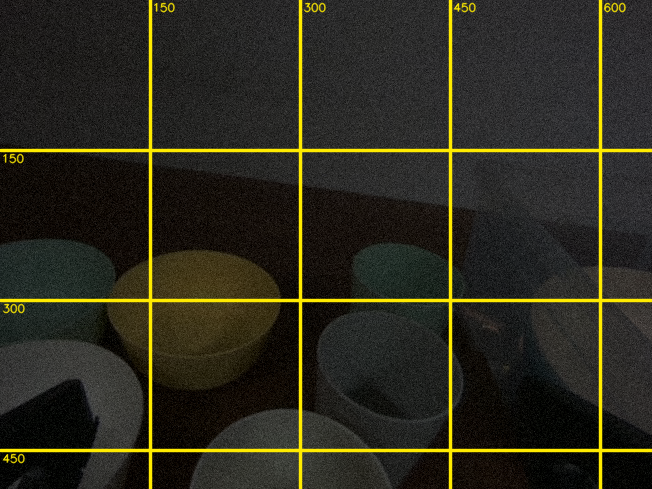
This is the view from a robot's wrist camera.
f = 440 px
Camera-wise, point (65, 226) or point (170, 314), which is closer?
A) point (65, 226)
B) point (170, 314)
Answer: B
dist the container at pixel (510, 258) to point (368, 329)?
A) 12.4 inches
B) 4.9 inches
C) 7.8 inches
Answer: B
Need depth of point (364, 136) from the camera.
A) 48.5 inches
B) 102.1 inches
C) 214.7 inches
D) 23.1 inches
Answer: D
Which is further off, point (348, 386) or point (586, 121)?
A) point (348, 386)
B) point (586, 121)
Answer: B
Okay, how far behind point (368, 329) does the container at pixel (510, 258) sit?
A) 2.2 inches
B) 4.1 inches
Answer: A
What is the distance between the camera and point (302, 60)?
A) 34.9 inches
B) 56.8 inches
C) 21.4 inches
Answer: C
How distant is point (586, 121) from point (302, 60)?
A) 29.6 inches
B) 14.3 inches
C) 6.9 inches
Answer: B
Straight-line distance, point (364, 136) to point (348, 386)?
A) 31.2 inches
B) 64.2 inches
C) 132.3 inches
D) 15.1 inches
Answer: D
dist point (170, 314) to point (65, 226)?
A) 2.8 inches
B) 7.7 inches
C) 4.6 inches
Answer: B
